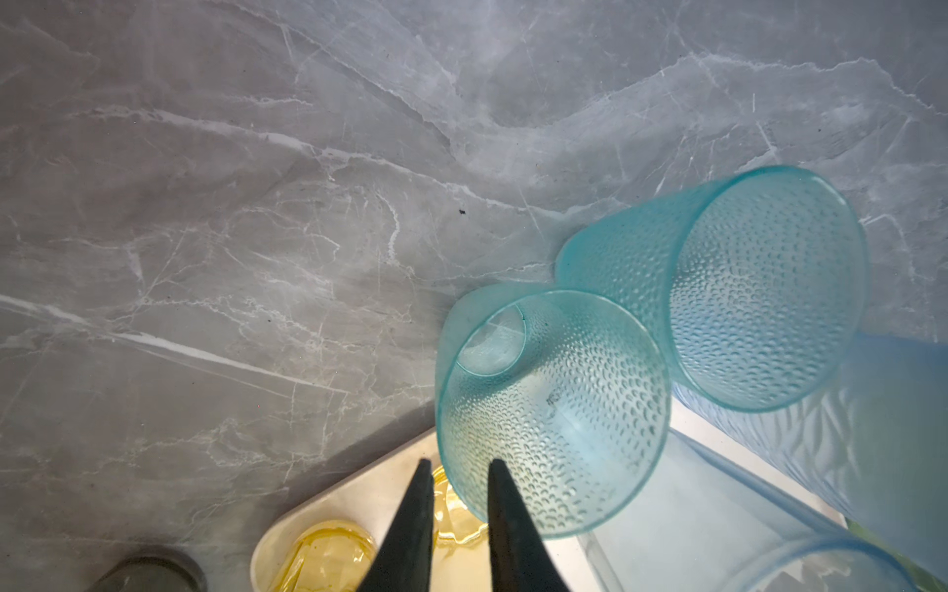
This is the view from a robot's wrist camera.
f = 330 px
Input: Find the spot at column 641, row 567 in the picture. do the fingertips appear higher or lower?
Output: higher
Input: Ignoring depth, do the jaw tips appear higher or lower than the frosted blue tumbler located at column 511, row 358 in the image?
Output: lower
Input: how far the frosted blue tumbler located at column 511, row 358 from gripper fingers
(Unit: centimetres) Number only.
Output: 13.1
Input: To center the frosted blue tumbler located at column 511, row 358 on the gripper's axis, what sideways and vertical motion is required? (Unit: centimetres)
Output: right by 3.5 and down by 4.9
